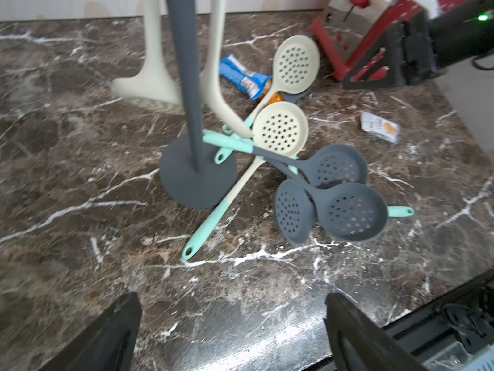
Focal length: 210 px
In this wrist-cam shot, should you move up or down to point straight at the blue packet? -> Up
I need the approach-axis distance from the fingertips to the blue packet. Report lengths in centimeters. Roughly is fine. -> 41 centimeters
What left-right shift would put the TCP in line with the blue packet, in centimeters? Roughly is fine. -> Right by 4 centimeters
